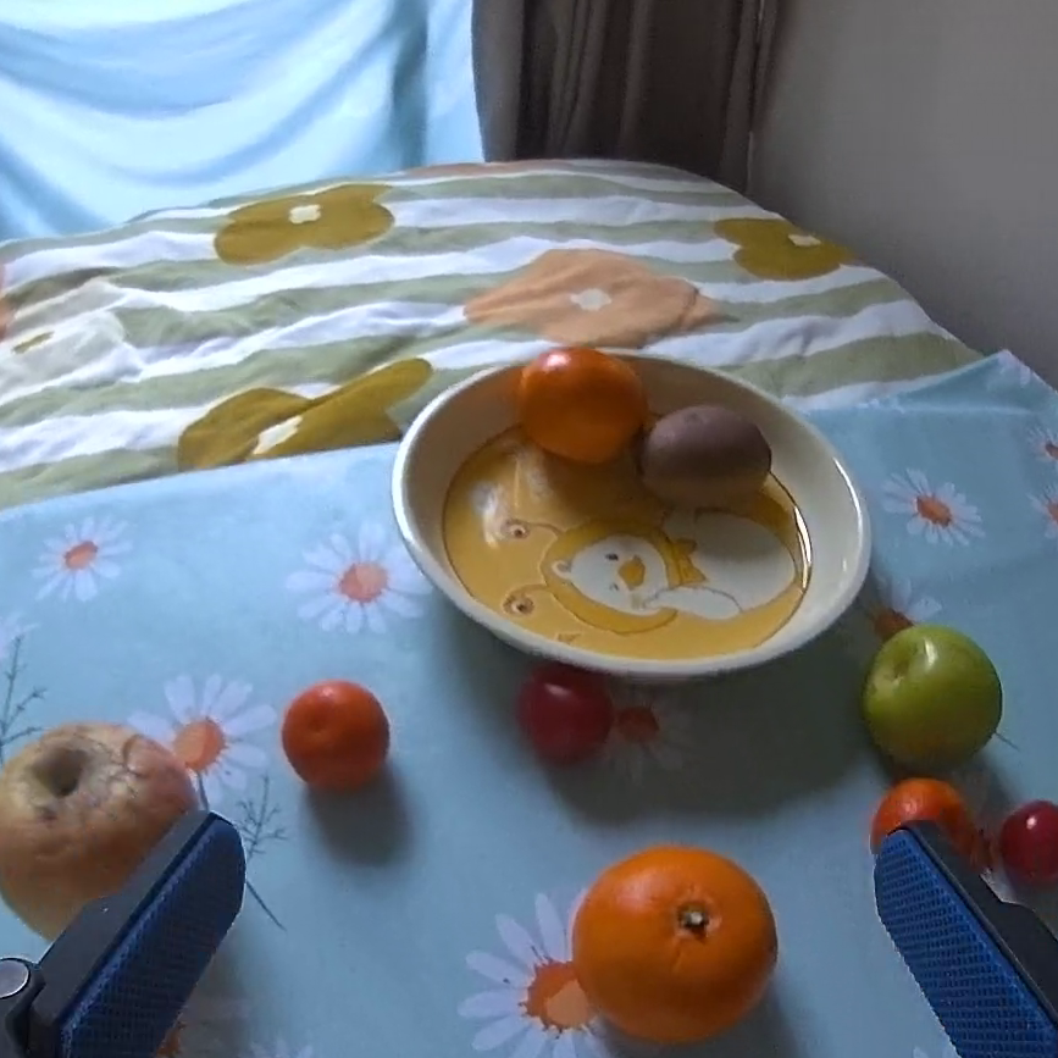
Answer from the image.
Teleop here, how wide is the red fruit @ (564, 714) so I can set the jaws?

About 34 mm across.

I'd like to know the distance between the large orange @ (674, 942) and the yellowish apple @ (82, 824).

roughly 159 mm

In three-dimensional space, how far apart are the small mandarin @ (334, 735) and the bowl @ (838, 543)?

It's about 215 mm.

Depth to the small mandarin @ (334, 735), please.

227 mm.

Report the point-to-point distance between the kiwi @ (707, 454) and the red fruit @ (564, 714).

137 mm or so.

